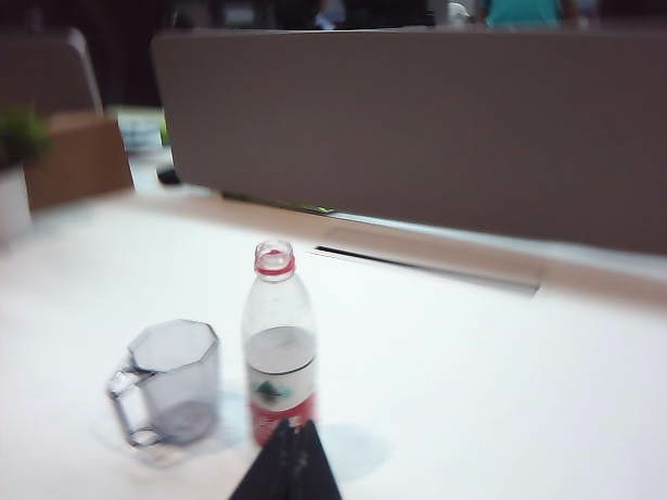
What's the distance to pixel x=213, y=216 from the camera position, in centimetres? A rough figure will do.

It's roughly 102 cm from the lens.

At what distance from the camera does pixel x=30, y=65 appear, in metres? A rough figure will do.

It's 1.12 m away.

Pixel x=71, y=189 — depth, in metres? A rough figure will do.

Depth: 1.07 m.

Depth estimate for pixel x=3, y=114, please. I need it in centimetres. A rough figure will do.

The camera is 90 cm from pixel x=3, y=114.

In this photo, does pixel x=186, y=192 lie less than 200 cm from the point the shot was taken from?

yes

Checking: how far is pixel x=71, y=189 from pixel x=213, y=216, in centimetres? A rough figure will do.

Straight line: 33 cm.

